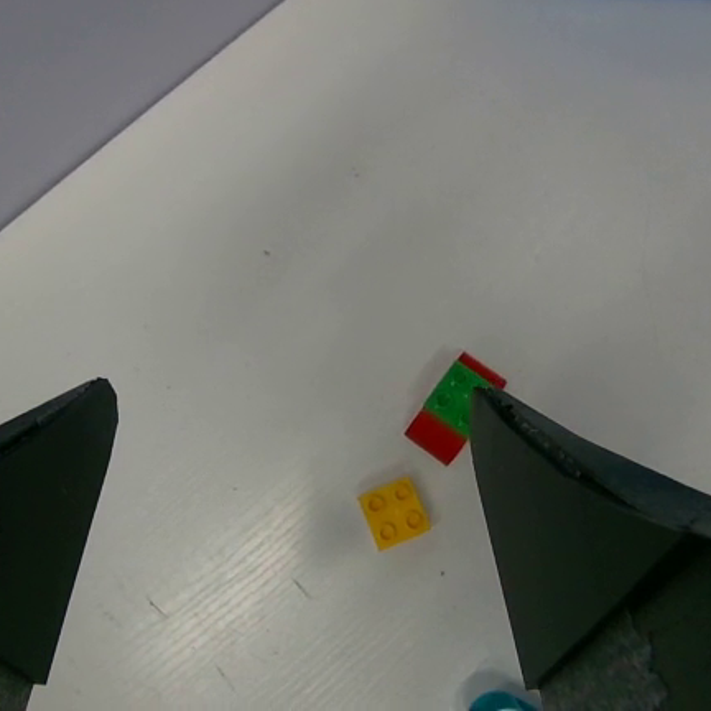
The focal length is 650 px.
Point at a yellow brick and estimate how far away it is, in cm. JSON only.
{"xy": [395, 514], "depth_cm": 35.6}
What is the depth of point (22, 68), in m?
0.376
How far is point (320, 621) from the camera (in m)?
0.363
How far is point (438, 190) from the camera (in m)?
0.429
